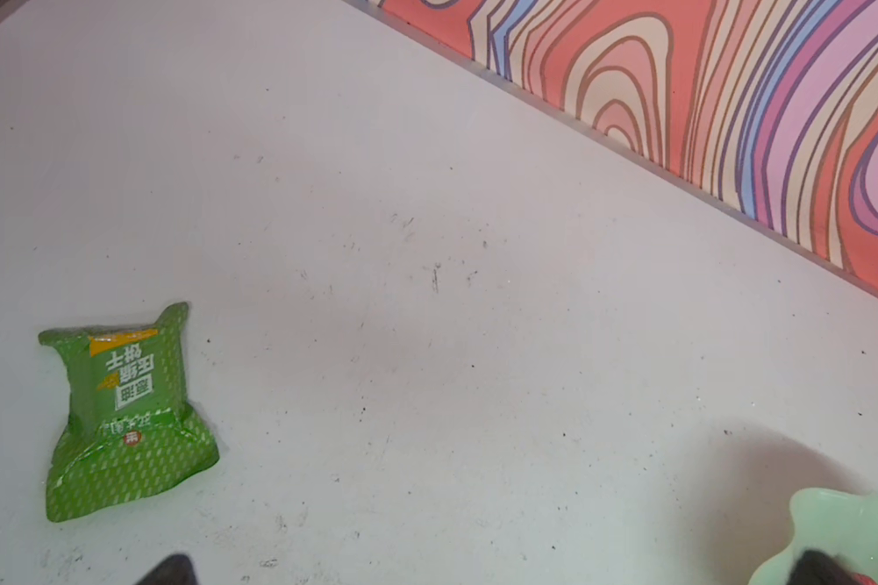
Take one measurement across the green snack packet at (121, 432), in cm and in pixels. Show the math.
True size ≈ 8.0 cm
Edge pixels: (99, 326), (136, 499)
Size in the image = √((136 − 99)² + (499 − 326)²) = 177 px
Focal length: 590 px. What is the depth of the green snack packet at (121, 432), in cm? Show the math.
Distance = focal length × true size / size in the image = 590 × 8.0 / 177 = 26.7 cm
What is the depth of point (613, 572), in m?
0.352
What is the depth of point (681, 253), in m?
0.521
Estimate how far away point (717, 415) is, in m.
0.446
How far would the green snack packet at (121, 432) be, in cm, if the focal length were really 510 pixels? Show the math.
Distance = focal length × true size / size in the image = 510 × 8.0 / 177 = 23.1 cm
